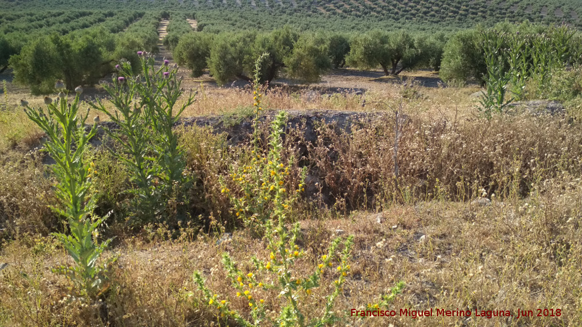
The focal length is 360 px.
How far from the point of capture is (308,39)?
21031 mm

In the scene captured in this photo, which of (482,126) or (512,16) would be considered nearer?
(482,126)

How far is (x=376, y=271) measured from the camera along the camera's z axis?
9.04 ft

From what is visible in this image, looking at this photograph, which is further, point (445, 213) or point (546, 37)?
point (546, 37)

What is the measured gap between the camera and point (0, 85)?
22.5 meters

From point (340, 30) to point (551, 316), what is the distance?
4485 centimetres

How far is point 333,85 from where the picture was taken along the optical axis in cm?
2081

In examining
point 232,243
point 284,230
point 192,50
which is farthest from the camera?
point 192,50

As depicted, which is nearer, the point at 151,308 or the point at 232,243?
the point at 151,308

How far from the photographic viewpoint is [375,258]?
285 centimetres

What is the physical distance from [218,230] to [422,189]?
239 cm

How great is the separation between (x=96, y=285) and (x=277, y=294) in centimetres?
123

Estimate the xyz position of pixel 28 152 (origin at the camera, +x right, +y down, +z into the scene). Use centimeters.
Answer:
(-346, -14, 481)

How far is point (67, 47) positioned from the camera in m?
19.7

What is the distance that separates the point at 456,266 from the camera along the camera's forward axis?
2.71 meters

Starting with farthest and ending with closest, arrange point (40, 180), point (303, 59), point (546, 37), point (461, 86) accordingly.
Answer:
1. point (303, 59)
2. point (461, 86)
3. point (546, 37)
4. point (40, 180)

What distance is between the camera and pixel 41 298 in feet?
7.86

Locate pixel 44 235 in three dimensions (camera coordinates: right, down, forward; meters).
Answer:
(-2.64, 0.77, 3.89)

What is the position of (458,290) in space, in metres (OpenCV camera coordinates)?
(1.12, 0.86, 2.45)

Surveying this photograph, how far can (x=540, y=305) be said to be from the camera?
229 centimetres

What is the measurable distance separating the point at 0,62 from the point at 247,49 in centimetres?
1754

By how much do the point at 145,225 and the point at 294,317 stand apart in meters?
2.37

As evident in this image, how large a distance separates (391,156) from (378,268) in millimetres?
2041
